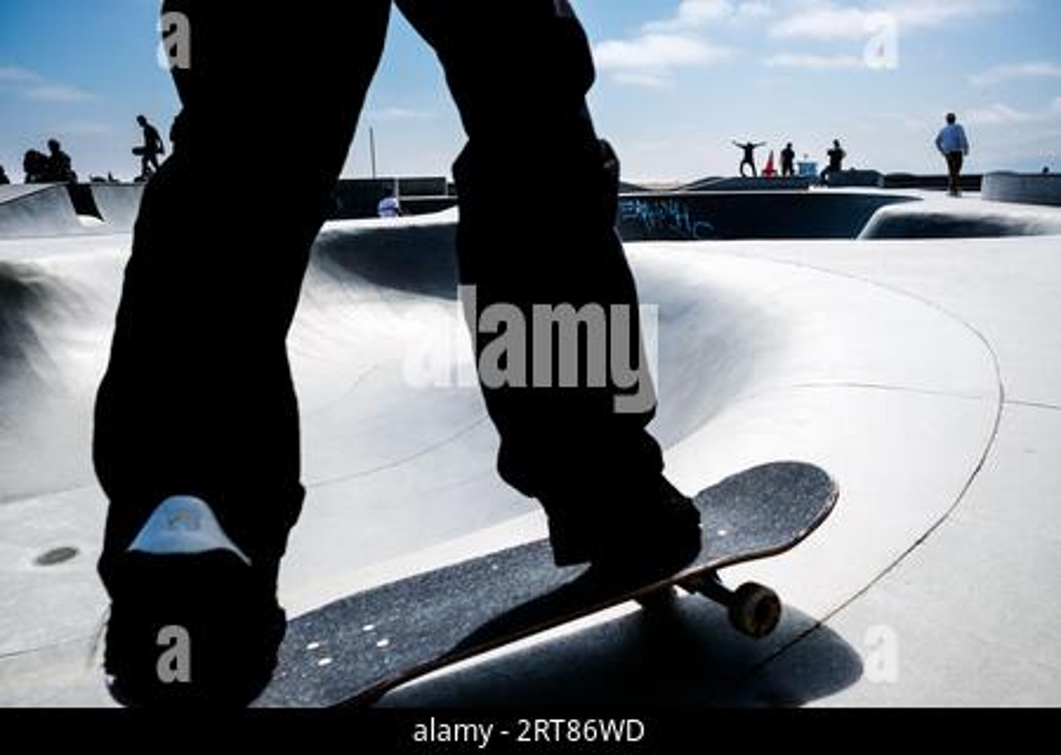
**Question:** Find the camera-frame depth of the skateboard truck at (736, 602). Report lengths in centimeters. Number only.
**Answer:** 93.8

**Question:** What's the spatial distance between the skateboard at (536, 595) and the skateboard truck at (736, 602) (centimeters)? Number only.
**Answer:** 20.8

